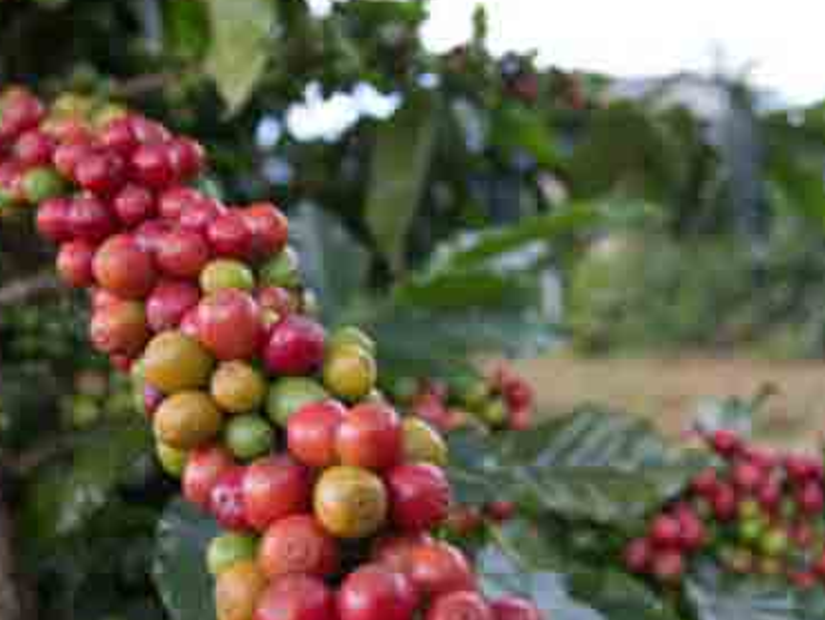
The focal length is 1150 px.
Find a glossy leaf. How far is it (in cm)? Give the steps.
Pixel: (578, 469)
Opposite edges: (451, 469), (707, 462)
Apparent size = sqrt((707 - 451)**2 + (469 - 462)**2) = 256 px
Physical size ~ 8.2 cm
Depth = focal length * physical size / apparent size = 1150 * 8.2 / 256 = 36.8 cm
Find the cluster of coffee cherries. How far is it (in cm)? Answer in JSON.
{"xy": [299, 491], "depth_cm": 18.9}
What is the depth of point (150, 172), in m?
0.229
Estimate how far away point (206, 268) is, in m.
0.213
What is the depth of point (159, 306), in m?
0.216
